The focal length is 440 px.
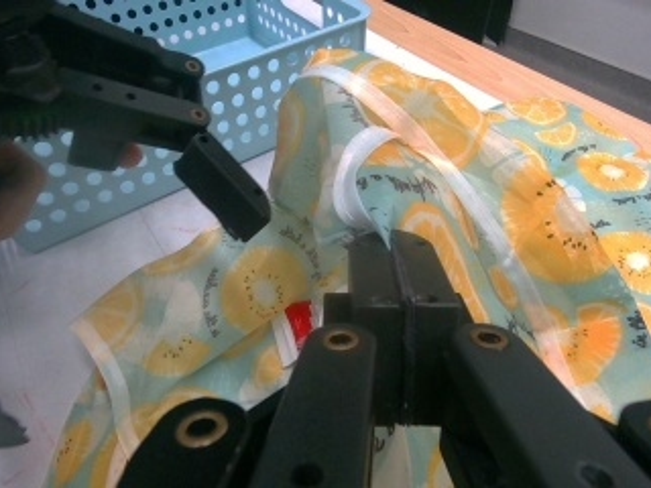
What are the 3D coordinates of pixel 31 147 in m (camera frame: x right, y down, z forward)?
(-0.163, -0.054, 0.253)

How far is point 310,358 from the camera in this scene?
2.60 inches

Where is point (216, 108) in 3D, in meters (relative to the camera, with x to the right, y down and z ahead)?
(-0.073, -0.091, 0.302)

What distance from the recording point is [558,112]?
0.350 meters

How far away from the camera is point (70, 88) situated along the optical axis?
5.50 inches

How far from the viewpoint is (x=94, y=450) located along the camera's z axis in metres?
0.210

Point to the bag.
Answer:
(422,129)

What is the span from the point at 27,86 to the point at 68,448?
16.5 cm

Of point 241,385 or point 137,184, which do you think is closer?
point 241,385

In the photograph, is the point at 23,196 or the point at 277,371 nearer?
the point at 23,196

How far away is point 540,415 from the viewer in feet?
0.175

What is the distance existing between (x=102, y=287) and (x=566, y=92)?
432 mm

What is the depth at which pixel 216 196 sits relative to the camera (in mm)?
170

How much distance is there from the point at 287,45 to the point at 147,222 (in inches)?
6.07

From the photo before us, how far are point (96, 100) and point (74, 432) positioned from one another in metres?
0.159

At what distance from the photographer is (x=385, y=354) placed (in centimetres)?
8.1

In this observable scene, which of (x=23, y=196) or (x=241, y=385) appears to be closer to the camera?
(x=23, y=196)

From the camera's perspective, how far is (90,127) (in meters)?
0.150
